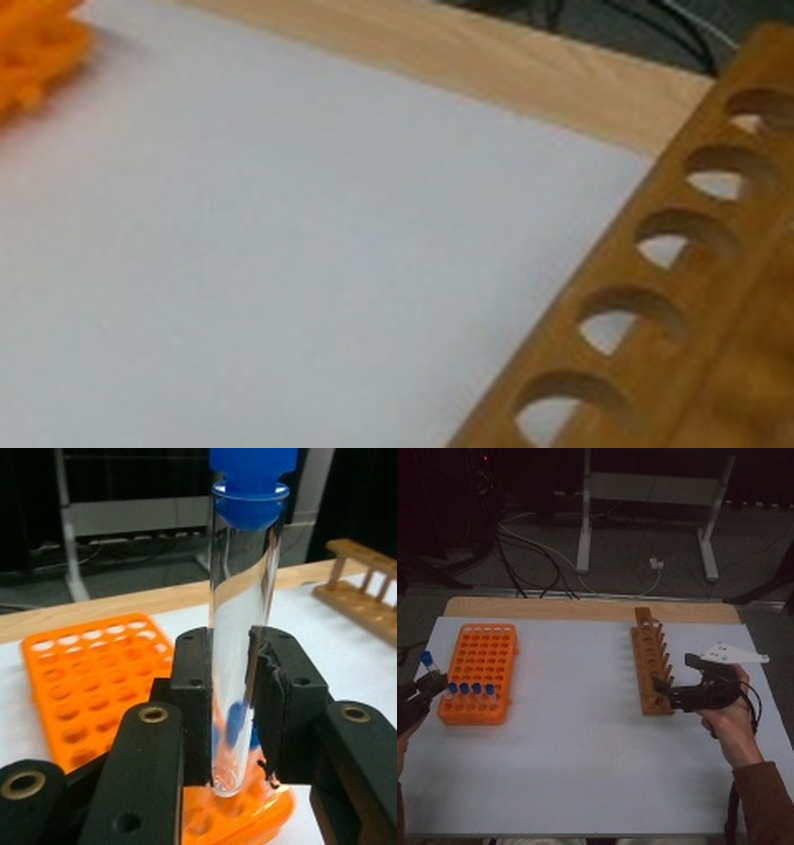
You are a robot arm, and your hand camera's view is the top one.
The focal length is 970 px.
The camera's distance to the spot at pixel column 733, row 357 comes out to 0.298 m.
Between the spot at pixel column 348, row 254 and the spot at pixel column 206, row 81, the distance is 0.141 m.
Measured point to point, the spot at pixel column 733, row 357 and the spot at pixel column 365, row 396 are 0.109 m apart.
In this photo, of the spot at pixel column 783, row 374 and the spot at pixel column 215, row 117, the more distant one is the spot at pixel column 215, row 117.
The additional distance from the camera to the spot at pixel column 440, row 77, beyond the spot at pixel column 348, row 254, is 0.129 m.
